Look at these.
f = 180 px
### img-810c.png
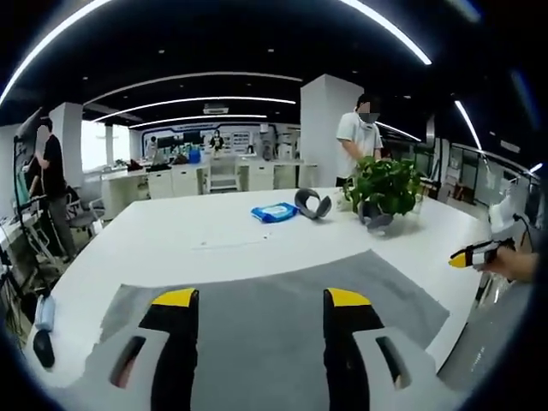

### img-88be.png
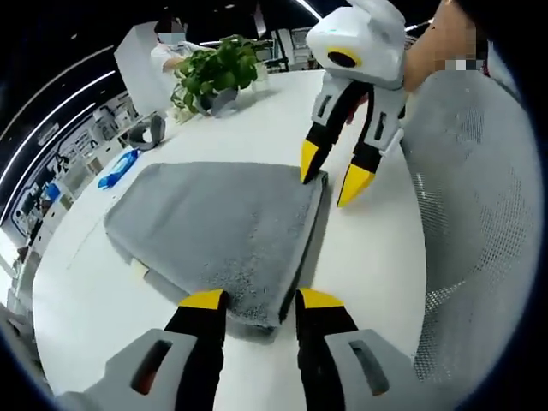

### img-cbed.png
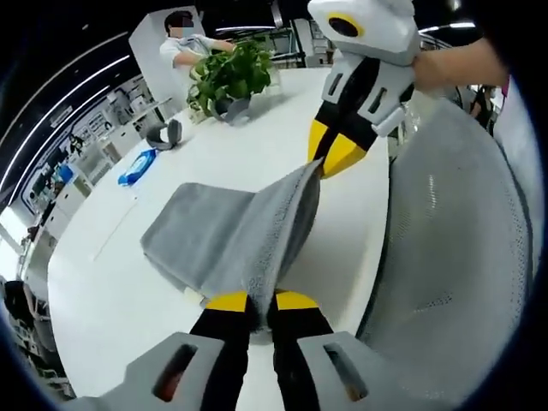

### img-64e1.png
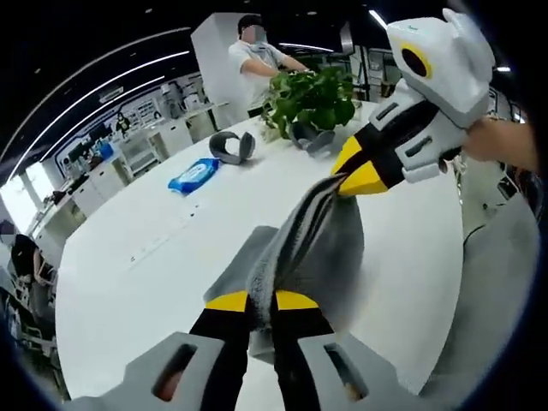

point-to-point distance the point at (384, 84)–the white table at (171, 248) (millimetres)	7006
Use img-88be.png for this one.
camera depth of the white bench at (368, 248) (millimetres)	142
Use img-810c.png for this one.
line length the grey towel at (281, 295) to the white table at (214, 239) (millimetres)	308
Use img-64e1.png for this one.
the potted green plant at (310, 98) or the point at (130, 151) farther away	point at (130, 151)
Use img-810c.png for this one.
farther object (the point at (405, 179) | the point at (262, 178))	point at (262, 178)
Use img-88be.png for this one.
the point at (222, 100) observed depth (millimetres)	476
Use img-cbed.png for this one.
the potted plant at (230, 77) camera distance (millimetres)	512
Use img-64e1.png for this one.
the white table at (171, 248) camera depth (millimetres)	357
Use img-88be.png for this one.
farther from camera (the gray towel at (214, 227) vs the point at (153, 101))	point at (153, 101)
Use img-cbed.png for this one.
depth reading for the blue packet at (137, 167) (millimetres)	519
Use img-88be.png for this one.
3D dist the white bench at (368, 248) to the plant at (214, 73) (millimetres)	665
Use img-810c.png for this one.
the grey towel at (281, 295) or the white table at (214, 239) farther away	white table
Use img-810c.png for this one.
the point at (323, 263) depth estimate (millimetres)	442
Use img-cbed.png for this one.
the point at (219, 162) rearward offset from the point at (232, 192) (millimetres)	103
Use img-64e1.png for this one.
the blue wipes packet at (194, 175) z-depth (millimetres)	546
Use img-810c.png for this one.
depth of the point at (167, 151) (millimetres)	5192
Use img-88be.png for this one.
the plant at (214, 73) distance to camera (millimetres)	479
